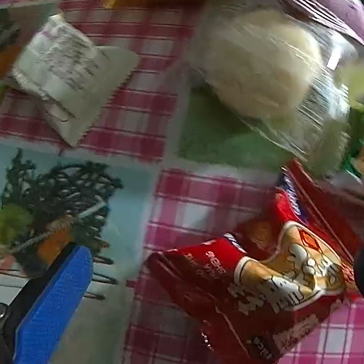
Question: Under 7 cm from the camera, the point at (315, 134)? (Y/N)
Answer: N

